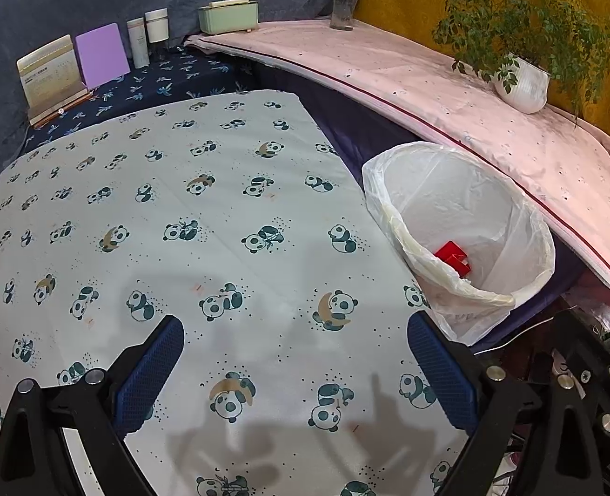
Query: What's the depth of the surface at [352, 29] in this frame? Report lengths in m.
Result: 0.896 m from the camera.
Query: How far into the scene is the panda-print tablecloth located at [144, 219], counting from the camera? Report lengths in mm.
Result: The panda-print tablecloth located at [144, 219] sits about 267 mm away.
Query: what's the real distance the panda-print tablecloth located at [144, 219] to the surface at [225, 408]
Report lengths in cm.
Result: I'd say 20.6 cm.
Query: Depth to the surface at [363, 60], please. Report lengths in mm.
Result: 578 mm, roughly.
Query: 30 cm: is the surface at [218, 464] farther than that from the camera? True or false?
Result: False
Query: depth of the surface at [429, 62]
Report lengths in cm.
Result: 64.5 cm from the camera.
